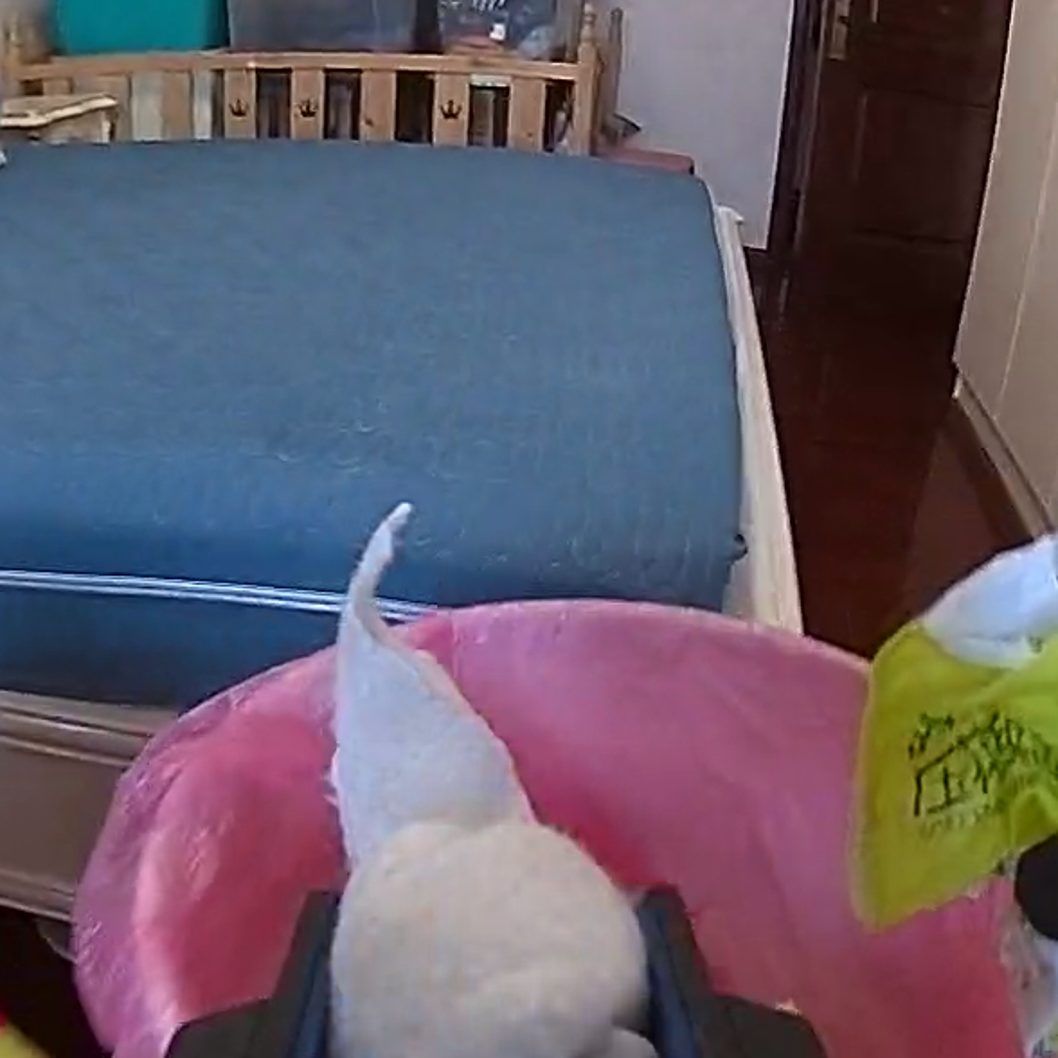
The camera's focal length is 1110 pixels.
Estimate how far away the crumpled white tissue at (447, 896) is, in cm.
11.1
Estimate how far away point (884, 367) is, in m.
3.030
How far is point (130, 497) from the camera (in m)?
0.733
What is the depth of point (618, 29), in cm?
339.2
